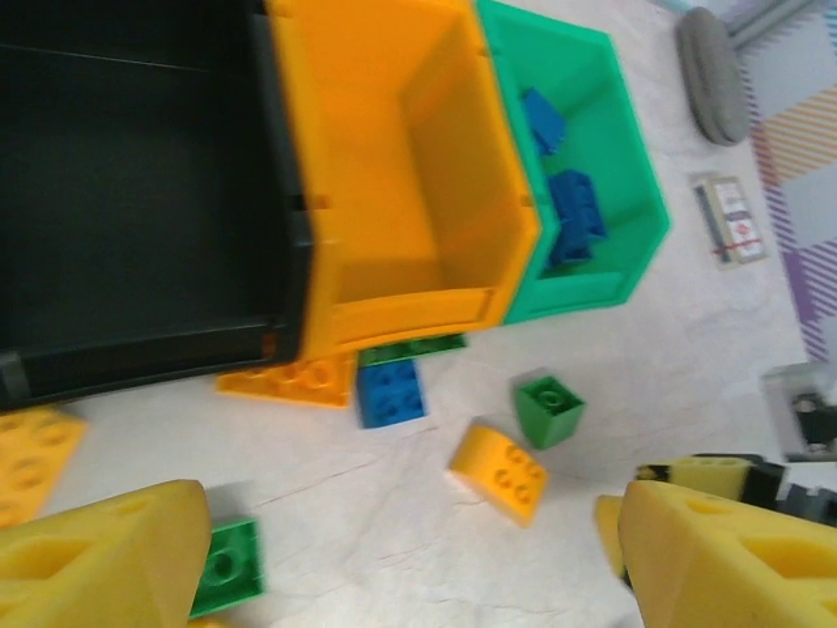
1. Sweeping the green lego at pixel (551, 411) closer to the blue lego at pixel (390, 399): fingers go on which side of the green lego at pixel (551, 411), left or right, in the camera view?
right
2. Which side of the green lego at pixel (551, 411) would I tap, left or right as seen in the image, to move it farther from the blue lego at pixel (390, 399)?
left
